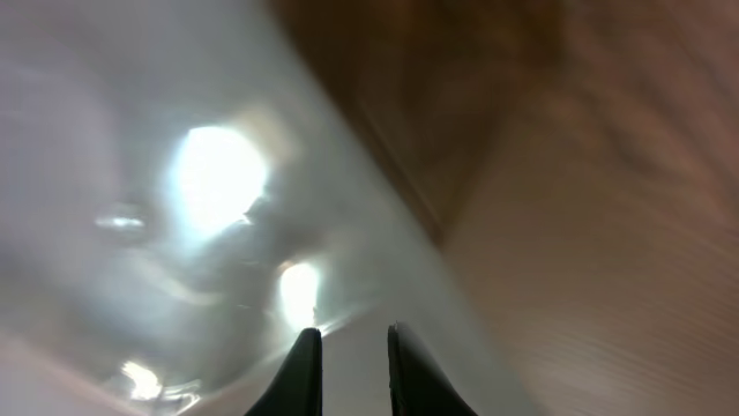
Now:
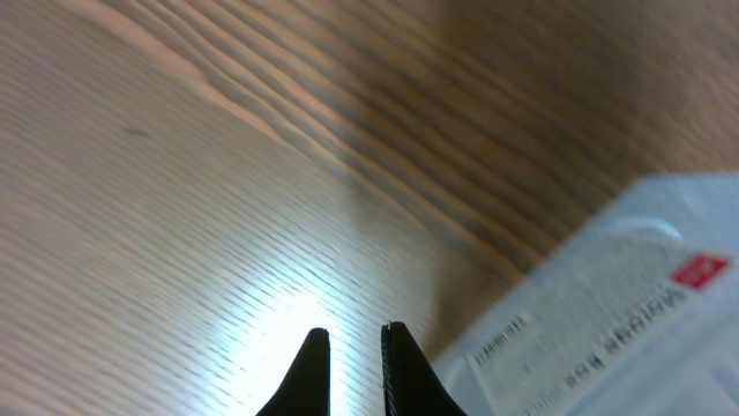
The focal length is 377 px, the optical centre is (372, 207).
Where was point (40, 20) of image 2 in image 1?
out of view
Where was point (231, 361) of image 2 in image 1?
out of view
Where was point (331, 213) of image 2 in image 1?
out of view
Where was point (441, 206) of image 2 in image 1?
out of view
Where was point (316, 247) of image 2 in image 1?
out of view
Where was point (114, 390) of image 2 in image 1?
out of view
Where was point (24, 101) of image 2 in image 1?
out of view
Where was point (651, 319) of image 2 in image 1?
out of view
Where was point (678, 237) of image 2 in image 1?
out of view
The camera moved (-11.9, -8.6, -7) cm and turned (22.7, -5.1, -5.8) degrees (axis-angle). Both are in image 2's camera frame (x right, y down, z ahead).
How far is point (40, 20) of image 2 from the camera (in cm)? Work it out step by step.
In image 1: out of view, so can't triangulate
Estimated depth ≈ 16.5 cm
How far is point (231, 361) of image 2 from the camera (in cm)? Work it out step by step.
In image 1: out of view, so can't triangulate
Estimated depth ≈ 18.5 cm
